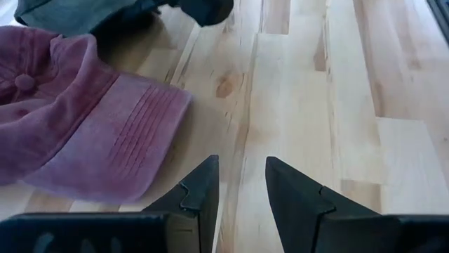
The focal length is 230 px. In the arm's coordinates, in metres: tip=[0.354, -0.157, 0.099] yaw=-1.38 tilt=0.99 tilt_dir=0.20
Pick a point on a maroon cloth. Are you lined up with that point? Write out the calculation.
Maroon cloth: at (91, 117)
Where the gripper would land if it went straight down: (241, 219)
Gap right in the image: about -0.122 m
Gap up in the image: about 0.069 m
Image right, in the arm's axes = (cos(yaw), sin(yaw)) = (cos(-1.38), sin(-1.38)) = (0.190, -0.982)
Image up, in the arm's axes = (-sin(yaw), cos(yaw)) = (0.982, 0.190)
Move = gap right * image right + gap up * image up = -0.122 * (0.190, -0.982) + 0.069 * (0.982, 0.190) = (0.045, 0.133) m
Target = tip + move = (0.354, -0.157) + (0.045, 0.133) = (0.399, -0.024) m
Distance to move = sqrt(0.045^2 + 0.133^2) = 0.140 m
Lined up (within 0.02 m)? 0.140 >= 0.02, so no
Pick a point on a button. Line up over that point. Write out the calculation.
Button: at (24, 81)
Where the gripper would land if it went straight down: (241, 219)
Gap right in the image: about -0.219 m
Gap up in the image: about 0.127 m
Image right, in the arm's axes = (cos(yaw), sin(yaw)) = (cos(-1.38), sin(-1.38)) = (0.190, -0.982)
Image up, in the arm's axes = (-sin(yaw), cos(yaw)) = (0.982, 0.190)
Move = gap right * image right + gap up * image up = -0.219 * (0.190, -0.982) + 0.127 * (0.982, 0.190) = (0.083, 0.239) m
Target = tip + move = (0.354, -0.157) + (0.083, 0.239) = (0.437, 0.082) m
Distance to move = sqrt(0.083^2 + 0.239^2) = 0.253 m
Lined up before moving (within 0.02 m)? 0.253 >= 0.02, so no
